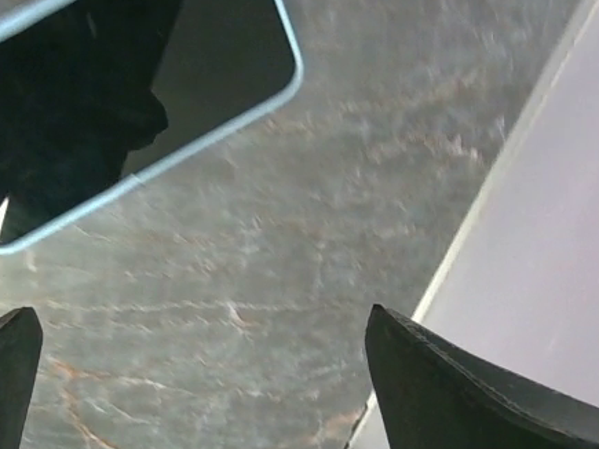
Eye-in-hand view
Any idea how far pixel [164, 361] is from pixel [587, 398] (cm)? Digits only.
20.8
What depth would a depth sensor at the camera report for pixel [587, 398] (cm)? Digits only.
30.9
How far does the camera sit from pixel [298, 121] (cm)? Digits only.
26.9
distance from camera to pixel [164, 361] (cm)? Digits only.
28.7
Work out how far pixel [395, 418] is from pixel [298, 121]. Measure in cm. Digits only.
16.6
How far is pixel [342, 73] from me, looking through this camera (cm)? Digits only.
27.0
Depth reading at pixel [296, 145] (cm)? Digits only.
27.4
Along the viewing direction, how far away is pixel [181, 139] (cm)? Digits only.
24.1
